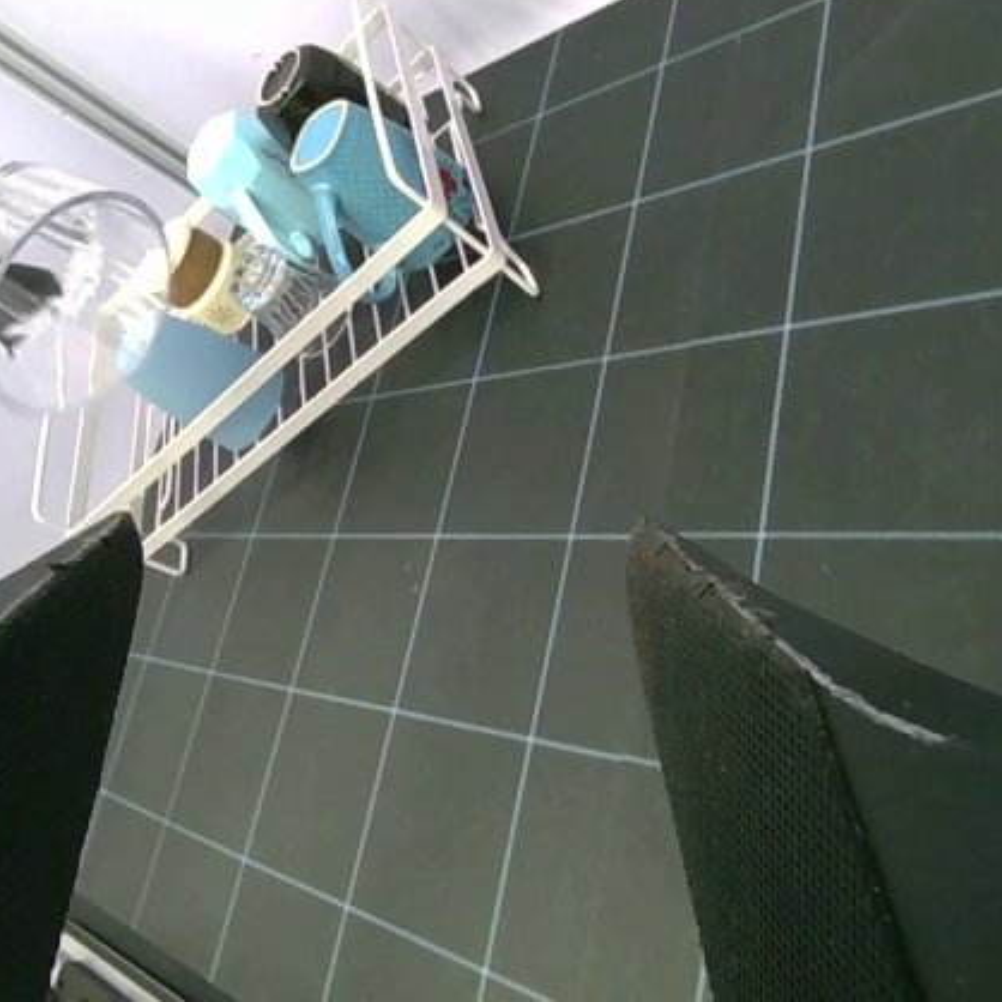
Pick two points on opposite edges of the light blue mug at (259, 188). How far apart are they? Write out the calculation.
True size ≈ 12.0 cm
Endpoints: (201, 129), (314, 243)
Apparent size = sqrt((314 - 201)^2 + (243 - 129)^2) = 161 px
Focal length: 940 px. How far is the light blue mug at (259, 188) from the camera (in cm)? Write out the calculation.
Depth = focal length * true size / apparent size = 940 * 12.0 / 161 = 70.1 cm
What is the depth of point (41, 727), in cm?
10.8
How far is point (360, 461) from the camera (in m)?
0.677
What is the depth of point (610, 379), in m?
0.535
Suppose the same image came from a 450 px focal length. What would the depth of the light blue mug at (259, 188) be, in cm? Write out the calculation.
Depth = focal length * true size / apparent size = 450 * 12.0 / 161 = 33.5 cm
